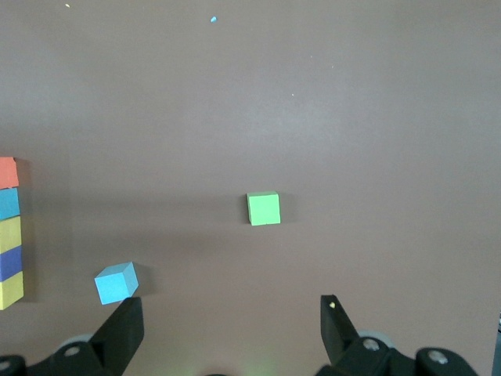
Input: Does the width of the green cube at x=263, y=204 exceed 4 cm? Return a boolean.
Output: True
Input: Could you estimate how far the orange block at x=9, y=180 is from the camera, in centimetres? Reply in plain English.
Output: The range from the camera to the orange block at x=9, y=180 is 61.4 cm.
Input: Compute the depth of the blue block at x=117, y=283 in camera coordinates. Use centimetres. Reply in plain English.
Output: Looking through the camera, the blue block at x=117, y=283 is about 60.9 cm away.
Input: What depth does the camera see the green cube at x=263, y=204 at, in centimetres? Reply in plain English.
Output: From the lens, the green cube at x=263, y=204 is about 60.5 cm away.
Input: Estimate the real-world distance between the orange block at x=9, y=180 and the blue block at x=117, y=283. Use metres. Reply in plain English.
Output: distance from the orange block at x=9, y=180 to the blue block at x=117, y=283 is roughly 0.307 m
